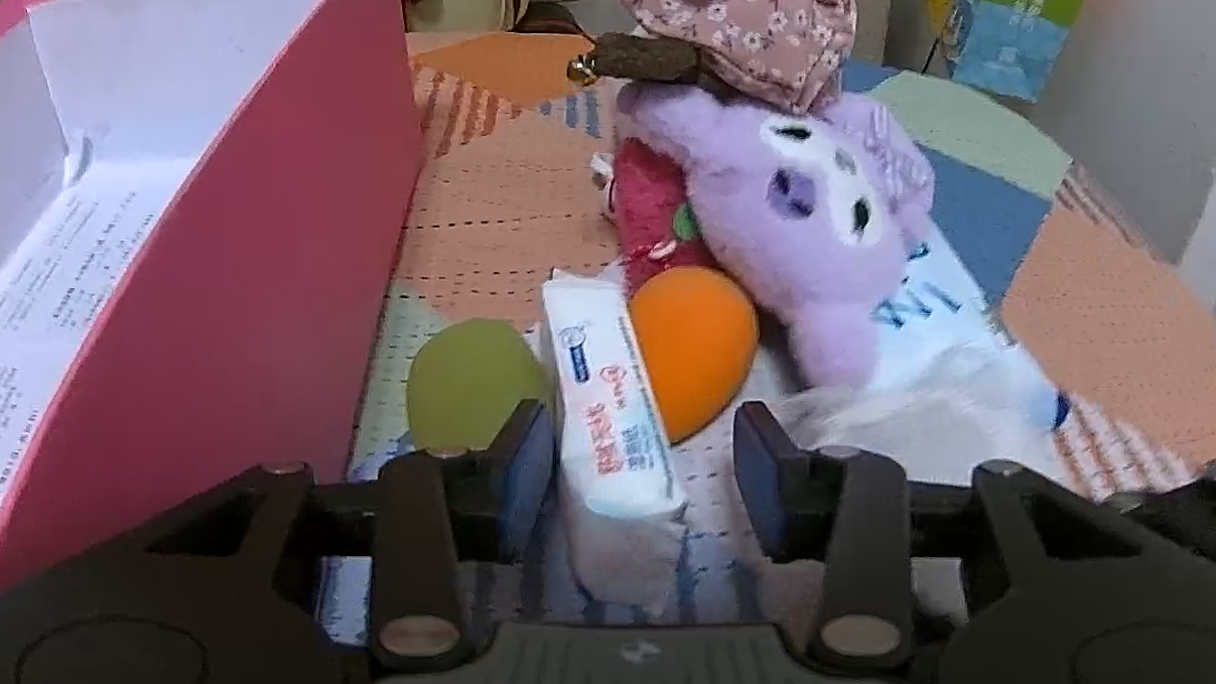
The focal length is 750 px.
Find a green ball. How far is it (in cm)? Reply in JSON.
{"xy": [471, 373], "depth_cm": 18.7}
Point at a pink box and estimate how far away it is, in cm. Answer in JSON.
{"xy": [245, 247], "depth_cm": 13.9}
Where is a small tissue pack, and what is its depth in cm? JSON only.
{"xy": [613, 418], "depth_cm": 16.9}
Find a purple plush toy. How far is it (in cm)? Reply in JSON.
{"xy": [804, 237], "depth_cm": 20.4}
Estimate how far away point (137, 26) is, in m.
0.277
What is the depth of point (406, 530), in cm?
8.1
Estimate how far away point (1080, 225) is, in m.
0.308
